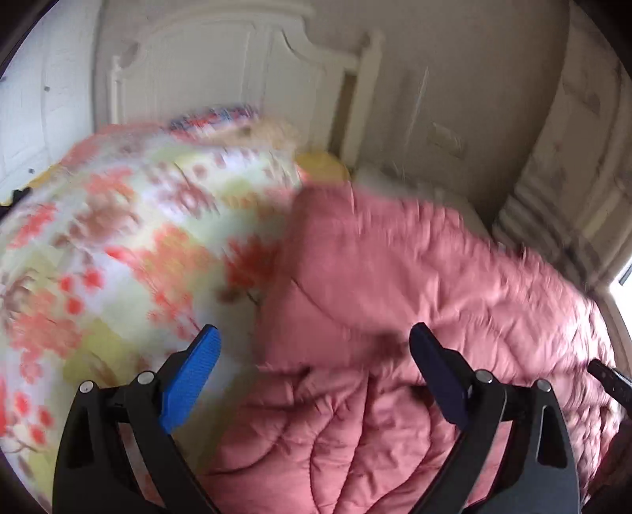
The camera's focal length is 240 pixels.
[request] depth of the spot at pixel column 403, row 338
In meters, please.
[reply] 0.130 m
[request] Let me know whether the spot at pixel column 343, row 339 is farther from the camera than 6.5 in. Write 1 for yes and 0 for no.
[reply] 0
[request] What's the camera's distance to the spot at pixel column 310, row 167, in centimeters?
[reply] 76.8 cm
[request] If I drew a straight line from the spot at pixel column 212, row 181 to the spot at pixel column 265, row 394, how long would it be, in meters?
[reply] 0.228 m
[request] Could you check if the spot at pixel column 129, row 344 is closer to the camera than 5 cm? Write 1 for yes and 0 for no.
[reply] 0
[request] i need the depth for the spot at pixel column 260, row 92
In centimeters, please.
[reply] 79.1 cm
